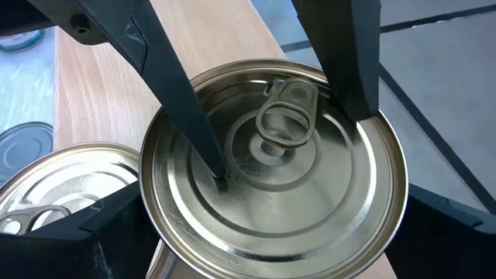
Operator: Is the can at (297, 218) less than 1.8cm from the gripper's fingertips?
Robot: nope
